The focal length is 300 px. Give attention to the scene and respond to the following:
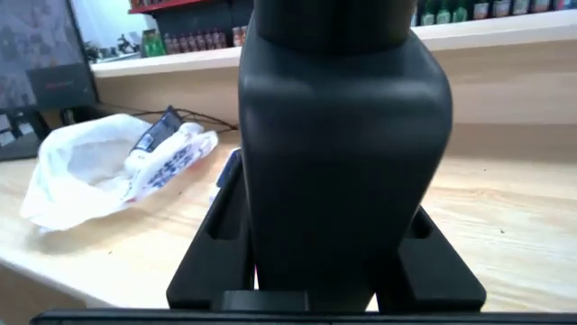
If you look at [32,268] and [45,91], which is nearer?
[32,268]

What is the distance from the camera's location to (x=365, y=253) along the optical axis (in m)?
0.07

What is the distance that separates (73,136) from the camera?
0.51 m

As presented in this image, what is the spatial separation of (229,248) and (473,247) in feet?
1.11

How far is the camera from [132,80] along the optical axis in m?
0.85

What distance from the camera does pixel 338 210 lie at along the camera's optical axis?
0.06 meters

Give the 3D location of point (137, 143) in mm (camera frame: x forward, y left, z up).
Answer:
(580, 294, 39)

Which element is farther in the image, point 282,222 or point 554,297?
point 554,297

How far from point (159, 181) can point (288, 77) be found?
455 millimetres

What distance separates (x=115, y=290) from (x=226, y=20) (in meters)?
2.27

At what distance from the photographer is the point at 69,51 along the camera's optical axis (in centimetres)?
73.0

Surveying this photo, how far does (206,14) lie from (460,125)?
2.23m

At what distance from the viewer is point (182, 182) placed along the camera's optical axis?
0.54 meters

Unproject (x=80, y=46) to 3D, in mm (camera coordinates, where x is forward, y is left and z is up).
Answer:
(724, 508, 288)

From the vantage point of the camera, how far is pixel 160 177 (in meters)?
0.46

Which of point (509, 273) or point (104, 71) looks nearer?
point (509, 273)

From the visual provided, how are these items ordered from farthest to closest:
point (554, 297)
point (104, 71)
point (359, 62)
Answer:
point (104, 71)
point (554, 297)
point (359, 62)

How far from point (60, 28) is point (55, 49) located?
54 millimetres

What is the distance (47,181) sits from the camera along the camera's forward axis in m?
0.45

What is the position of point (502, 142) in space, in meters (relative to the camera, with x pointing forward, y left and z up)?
(0.480, -0.353, 0.034)

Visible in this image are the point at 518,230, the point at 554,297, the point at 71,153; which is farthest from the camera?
the point at 71,153

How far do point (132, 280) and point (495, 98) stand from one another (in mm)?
621

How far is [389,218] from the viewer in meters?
0.06
